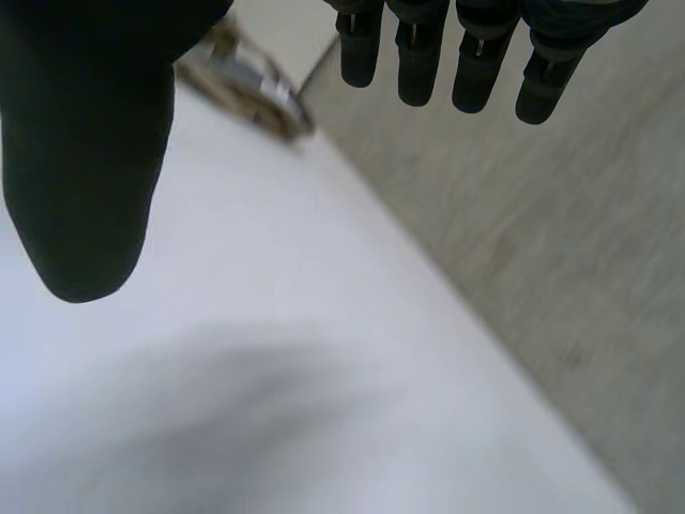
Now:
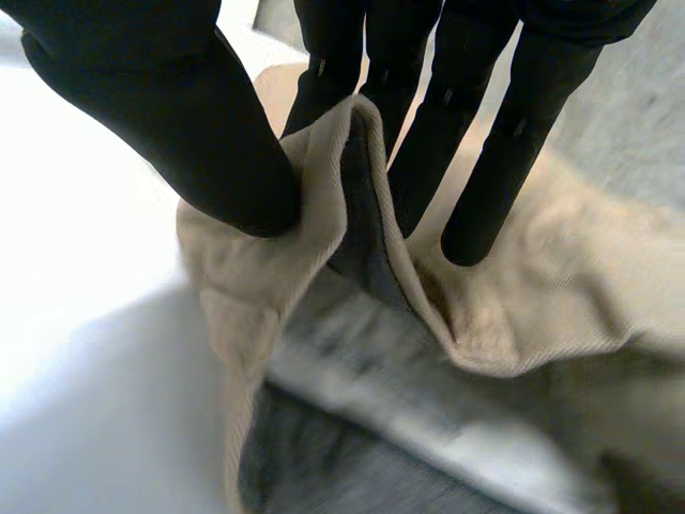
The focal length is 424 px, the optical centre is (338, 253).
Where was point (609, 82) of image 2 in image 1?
[533, 235]
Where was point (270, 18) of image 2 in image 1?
[307, 97]
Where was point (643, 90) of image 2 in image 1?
[556, 250]
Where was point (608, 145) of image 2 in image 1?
[519, 286]
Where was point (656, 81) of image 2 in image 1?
[567, 247]
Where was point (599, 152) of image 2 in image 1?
[511, 290]
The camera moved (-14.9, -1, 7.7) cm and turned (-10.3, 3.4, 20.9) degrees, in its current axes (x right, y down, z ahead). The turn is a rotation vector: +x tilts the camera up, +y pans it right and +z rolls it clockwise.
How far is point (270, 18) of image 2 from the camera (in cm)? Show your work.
In image 1: (307, 97)
Lens distortion: small
Without the rotation = (307, 97) rotated by (10.3, -3.4, -20.9) degrees = (205, 32)
Disparity in x = 205 - 270 = -65 px
Pixels from centre = 205 - 338 = -133 px
Depth = (focal length * move right - pixels from centre * move ahead) / disparity = (424 * (-14.9) - (-133) * 7.7) / (-65) = (-6317.6 - (-1024.1)) / (-65) = -5293.5 / (-65) = 81.4 cm
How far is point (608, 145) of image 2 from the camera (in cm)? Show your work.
In image 1: (519, 286)
Lens distortion: small
Without the rotation = (519, 286) rotated by (10.3, -3.4, -20.9) degrees = (479, 149)
Disparity in x = 479 - 608 = -129 px
Pixels from centre = 479 - 338 = 141 px
Depth = (focal length * move right - pixels from centre * move ahead) / disparity = (424 * (-14.9) - 141 * 7.7) / (-129) = (-6317.6 - 1085.7) / (-129) = -7403.3 / (-129) = 57.4 cm
